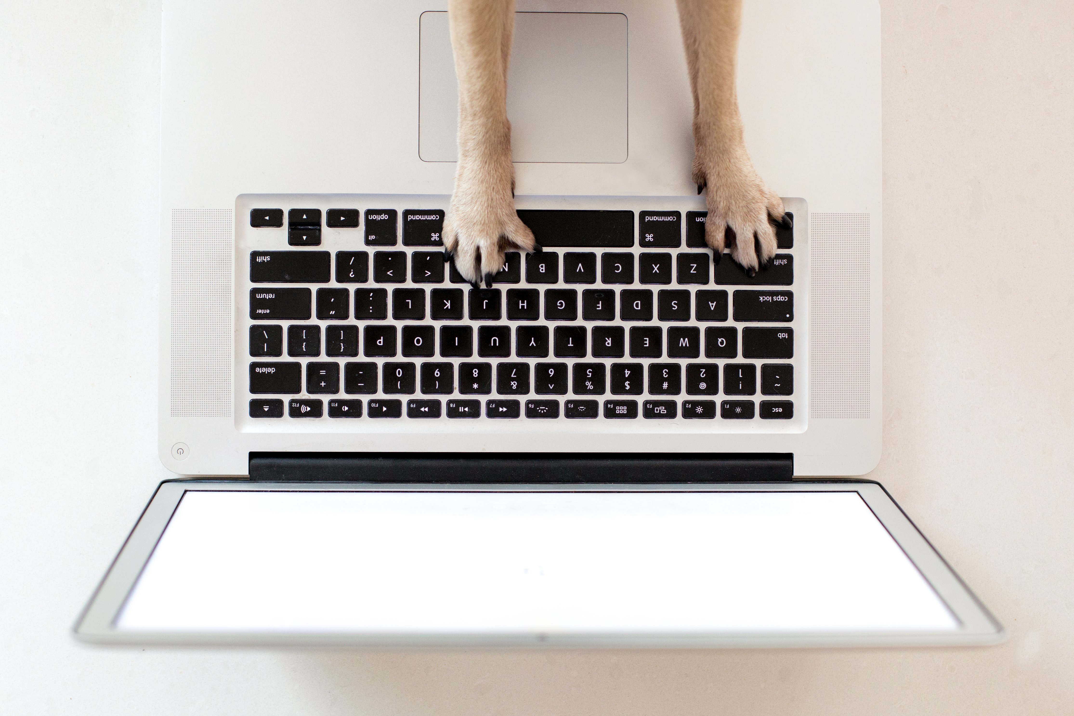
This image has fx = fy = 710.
Question: For real, which is bigger: the trackpad located at x=538, y=89 or the blank white screen located at x=528, y=561?
Answer: Taking the trackpad located at x=538, y=89 and the blank white screen located at x=528, y=561 at their real sizes, the bigger is the blank white screen.

Question: Grasp planning: width of the speaker grille located at x=839, y=315 (centimetres)? A rough figure will do.
Answer: The span of the speaker grille located at x=839, y=315 from edge to edge is 3 centimetres.

Question: how big is the laptop keyboard located at x=510, y=333 lengthwise
(in centimetres) A rough figure will do.
Answer: Lengthwise, the laptop keyboard located at x=510, y=333 comes in at around 28 centimetres.

Question: What would a ruler say the laptop hinge located at x=516, y=466 is, lengthwise (centimetres)? A rough figure will do.
Answer: Based on the photo, the length of the laptop hinge located at x=516, y=466 is estimated at 27 centimetres.

